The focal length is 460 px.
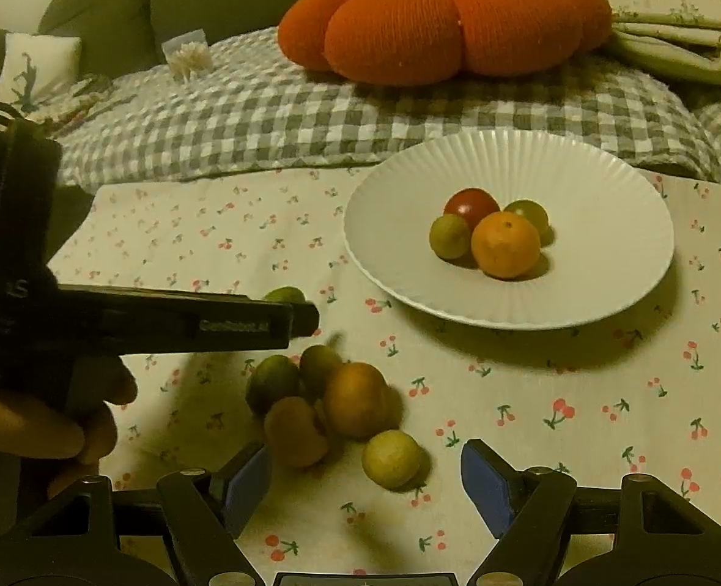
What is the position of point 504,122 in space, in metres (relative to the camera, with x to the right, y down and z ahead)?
(0.124, -0.152, 0.367)

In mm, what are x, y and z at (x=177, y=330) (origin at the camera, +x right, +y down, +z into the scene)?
(-68, 13, 159)

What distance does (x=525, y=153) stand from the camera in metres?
0.33

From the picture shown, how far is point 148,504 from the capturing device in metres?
0.08

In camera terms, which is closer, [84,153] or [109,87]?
[84,153]

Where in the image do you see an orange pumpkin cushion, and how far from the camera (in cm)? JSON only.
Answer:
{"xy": [446, 19], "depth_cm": 33.6}

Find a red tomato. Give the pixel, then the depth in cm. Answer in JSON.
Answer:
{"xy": [471, 207], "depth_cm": 29.0}

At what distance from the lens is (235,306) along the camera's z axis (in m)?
0.18

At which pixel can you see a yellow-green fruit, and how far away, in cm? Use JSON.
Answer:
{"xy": [392, 459], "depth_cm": 19.2}

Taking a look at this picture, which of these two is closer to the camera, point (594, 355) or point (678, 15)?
point (594, 355)

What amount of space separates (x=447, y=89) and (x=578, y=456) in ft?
1.14

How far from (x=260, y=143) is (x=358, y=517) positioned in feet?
1.22

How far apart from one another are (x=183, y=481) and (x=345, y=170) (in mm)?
364

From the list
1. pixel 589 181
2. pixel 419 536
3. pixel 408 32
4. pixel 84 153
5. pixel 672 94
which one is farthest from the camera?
pixel 84 153

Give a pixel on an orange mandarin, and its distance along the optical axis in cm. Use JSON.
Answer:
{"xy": [506, 245], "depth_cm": 25.6}

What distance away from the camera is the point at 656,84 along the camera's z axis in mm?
390

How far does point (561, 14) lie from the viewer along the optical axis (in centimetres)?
32.1

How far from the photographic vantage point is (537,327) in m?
0.20

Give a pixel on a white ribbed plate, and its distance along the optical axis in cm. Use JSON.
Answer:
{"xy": [611, 193], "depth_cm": 28.2}

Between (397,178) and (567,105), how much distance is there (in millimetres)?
180

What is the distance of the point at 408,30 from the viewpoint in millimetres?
343

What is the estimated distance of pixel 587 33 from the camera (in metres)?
0.35
